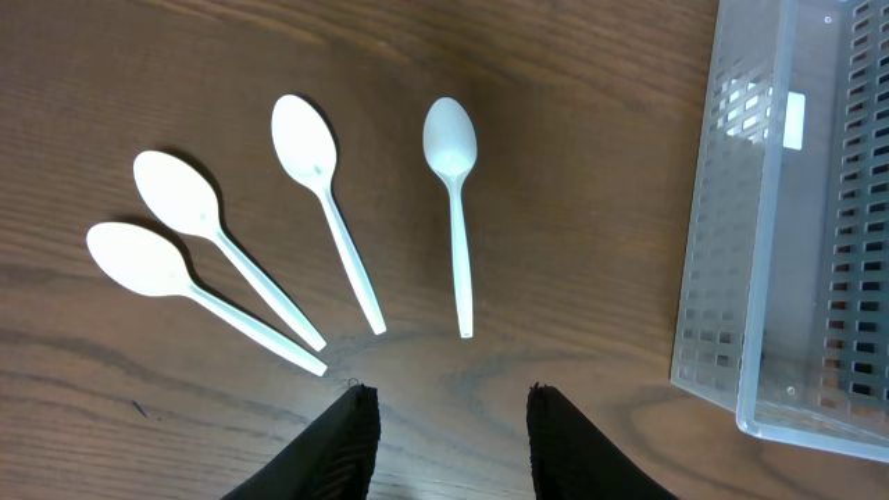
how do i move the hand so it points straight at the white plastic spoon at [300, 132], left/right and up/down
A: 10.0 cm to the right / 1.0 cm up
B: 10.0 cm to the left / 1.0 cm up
B
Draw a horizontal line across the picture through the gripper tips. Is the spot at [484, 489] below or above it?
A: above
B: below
B
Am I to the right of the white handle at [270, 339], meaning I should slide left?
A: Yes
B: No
A
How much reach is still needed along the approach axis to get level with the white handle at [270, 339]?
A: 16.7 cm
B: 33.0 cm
A
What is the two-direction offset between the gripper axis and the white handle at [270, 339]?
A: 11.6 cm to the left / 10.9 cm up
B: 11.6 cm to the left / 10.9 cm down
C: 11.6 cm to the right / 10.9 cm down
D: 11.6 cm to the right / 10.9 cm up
B
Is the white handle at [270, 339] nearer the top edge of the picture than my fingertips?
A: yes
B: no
A
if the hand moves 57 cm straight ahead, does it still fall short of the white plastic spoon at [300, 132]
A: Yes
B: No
B
